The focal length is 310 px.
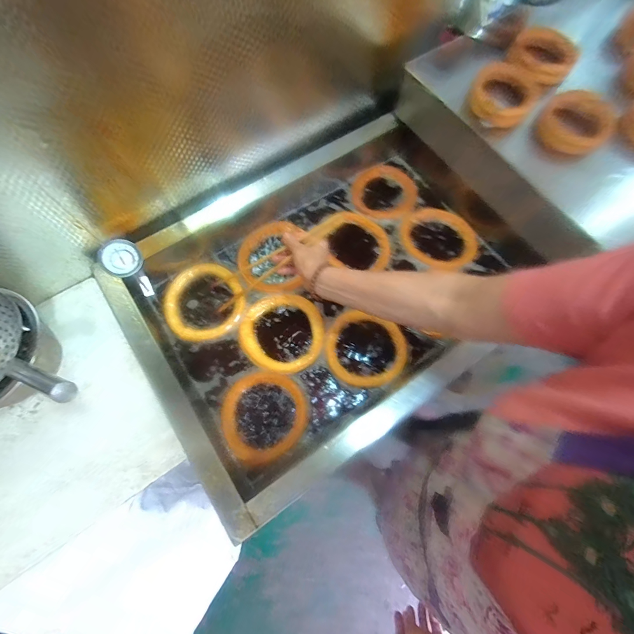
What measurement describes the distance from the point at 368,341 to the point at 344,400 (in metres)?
0.14

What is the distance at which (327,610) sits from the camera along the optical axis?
113.9 centimetres

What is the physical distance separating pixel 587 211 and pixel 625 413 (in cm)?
140.0

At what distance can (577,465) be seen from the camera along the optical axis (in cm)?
21.6

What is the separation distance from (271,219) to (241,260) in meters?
0.13

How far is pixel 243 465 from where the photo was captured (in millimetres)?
571

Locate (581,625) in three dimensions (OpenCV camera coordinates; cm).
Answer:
(16.1, 18.8, 18.8)

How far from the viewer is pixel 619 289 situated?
22.3 centimetres

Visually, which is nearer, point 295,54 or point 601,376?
point 601,376

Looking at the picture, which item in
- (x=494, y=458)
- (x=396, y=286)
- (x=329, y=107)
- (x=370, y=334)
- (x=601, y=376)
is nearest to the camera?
(x=601, y=376)

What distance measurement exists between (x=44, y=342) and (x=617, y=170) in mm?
1612

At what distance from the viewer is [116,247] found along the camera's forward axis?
42.8 cm

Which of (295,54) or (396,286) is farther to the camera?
(295,54)

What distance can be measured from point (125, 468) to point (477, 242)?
872mm

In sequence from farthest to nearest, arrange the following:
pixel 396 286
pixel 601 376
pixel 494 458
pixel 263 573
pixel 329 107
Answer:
1. pixel 263 573
2. pixel 329 107
3. pixel 396 286
4. pixel 494 458
5. pixel 601 376

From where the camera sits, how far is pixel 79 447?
1.763 ft

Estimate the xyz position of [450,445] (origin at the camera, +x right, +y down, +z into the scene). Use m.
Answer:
(0.210, 0.204, 0.488)

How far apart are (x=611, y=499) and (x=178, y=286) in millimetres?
719

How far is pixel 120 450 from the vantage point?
54.6 centimetres

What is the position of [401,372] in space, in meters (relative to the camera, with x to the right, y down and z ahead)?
(0.177, 0.117, 0.647)

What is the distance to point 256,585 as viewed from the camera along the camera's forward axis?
3.646 feet

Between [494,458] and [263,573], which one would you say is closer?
[494,458]

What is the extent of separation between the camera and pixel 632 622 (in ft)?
0.54
